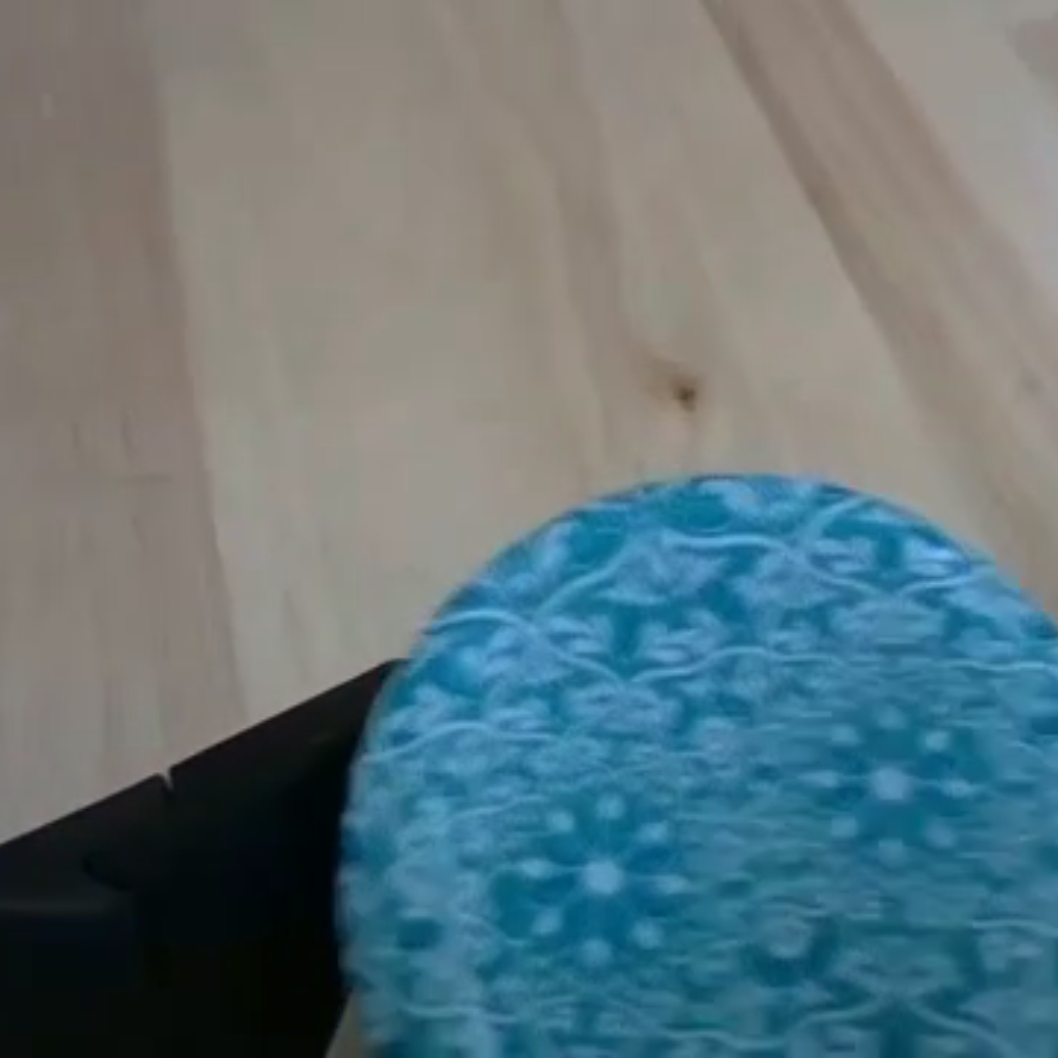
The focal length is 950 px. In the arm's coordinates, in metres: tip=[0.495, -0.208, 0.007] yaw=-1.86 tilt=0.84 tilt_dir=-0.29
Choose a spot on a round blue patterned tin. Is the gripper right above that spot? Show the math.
Round blue patterned tin: pixel (750, 771)
Spot straight below the gripper: (740, 704)
Offset right in the image ≈ -0.001 m
Offset up in the image ≈ -0.016 m
Image right, in the arm's axes = (cos(yaw), sin(yaw)) = (cos(-1.86), sin(-1.86)) = (-0.285, -0.958)
Image up, in the arm's axes = (-sin(yaw), cos(yaw)) = (0.958, -0.285)
Move = offset right × image right + offset up × image up = -0.001 × (-0.285, -0.958) + (-0.016) × (0.958, -0.285) = (-0.015, 0.006) m
Goal = tip + move = (0.495, -0.208) + (-0.015, 0.006) = (0.480, -0.202) m
Distance to move = √((-0.015)² + 0.006²) = 0.016 m
Lined up (within 0.02 m)? 0.016 < 0.02, so yes
